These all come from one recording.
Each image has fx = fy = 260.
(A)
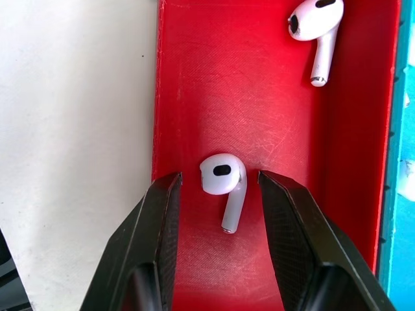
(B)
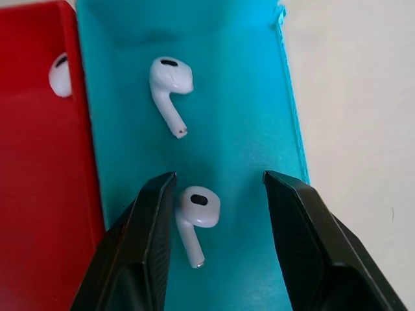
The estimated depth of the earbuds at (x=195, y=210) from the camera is 9.4 cm.
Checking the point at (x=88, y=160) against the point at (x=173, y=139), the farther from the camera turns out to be the point at (x=173, y=139).
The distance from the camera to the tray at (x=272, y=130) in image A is 10.6 cm.
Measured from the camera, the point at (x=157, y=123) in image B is 10.9 cm away.
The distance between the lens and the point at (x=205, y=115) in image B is 10.9 cm.
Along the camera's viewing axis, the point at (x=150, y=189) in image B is 7.8 cm out.
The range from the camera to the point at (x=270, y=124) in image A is 10.6 cm.
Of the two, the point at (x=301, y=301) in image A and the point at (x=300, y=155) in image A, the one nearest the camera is the point at (x=301, y=301) in image A.
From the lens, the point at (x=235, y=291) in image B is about 9.9 cm away.
